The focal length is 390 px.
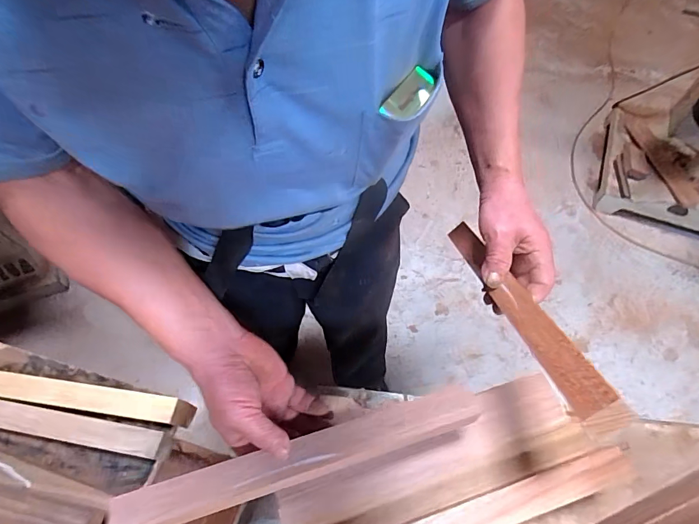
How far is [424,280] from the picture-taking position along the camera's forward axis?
1.431 metres

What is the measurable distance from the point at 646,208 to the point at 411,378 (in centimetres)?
110.1

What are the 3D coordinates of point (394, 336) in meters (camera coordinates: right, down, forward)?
(0.147, 0.246, 1.297)

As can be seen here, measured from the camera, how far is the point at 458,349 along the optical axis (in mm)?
1274

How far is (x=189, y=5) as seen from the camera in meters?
0.187

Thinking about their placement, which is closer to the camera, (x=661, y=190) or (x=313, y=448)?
(x=313, y=448)

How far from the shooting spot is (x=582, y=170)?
5.454ft

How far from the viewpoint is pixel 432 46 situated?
0.918 feet

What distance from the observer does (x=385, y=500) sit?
407mm

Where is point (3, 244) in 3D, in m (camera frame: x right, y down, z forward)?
(-1.122, -0.055, 1.269)

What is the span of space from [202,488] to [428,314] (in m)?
1.093

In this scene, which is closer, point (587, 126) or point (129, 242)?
point (129, 242)

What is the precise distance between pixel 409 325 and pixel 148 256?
1.067 m

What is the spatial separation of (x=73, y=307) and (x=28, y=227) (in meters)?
1.260

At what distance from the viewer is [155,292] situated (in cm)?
35.3

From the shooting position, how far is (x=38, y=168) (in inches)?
12.67

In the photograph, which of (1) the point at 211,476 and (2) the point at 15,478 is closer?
(1) the point at 211,476

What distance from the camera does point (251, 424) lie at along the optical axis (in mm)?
335

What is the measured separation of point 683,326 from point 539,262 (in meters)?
1.316

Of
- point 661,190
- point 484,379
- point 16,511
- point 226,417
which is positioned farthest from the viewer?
point 661,190

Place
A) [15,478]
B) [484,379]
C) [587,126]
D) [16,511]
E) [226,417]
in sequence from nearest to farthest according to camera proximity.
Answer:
[226,417]
[16,511]
[15,478]
[484,379]
[587,126]

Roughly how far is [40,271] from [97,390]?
1.128 metres

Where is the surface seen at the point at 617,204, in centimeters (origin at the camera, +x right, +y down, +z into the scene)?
(104.3, -22.3, 152.4)
